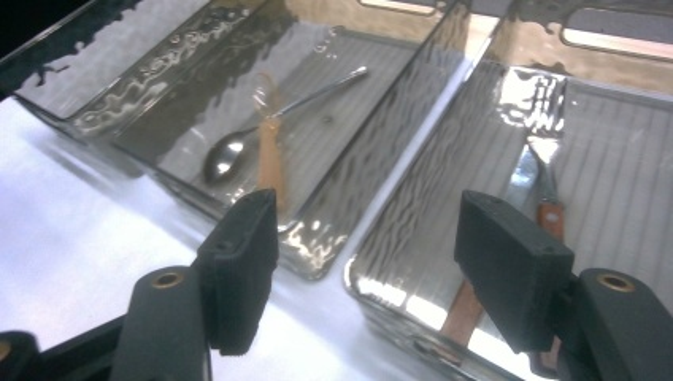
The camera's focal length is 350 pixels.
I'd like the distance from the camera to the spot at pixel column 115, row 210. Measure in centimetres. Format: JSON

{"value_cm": 29}

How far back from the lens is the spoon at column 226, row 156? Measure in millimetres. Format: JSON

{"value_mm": 291}

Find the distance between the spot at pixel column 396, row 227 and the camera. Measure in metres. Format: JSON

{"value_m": 0.19}

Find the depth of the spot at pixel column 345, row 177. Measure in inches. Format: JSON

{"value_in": 8}

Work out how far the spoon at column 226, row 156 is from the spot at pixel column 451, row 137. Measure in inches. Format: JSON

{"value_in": 7}

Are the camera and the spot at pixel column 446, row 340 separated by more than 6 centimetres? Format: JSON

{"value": true}

